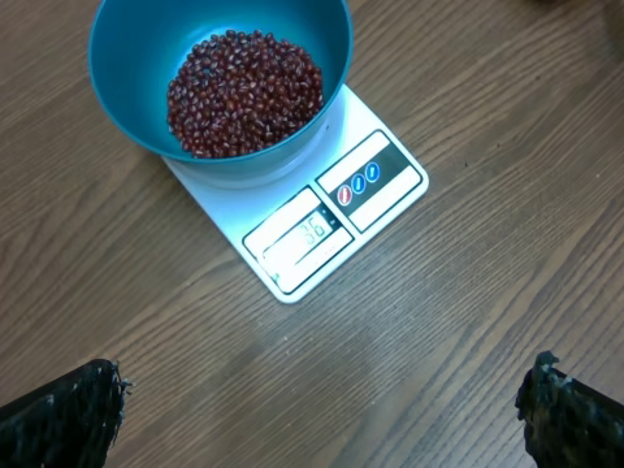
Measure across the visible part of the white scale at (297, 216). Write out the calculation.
Physical size ≈ 15.2 cm
Opposite edges: (225, 234), (373, 113)
Apparent size = sqrt((373 - 225)^2 + (234 - 113)^2) = 191 px
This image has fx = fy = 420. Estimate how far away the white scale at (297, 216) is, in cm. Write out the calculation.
Distance from the camera = focal length * physical size / apparent size = 420 * 15.2 / 191 = 33.4 cm
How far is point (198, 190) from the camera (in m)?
0.326
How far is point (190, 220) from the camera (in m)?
0.347
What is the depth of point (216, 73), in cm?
32.3
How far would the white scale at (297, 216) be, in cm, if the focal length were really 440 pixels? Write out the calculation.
Distance from the camera = focal length * physical size / apparent size = 440 * 15.2 / 191 = 35.0 cm
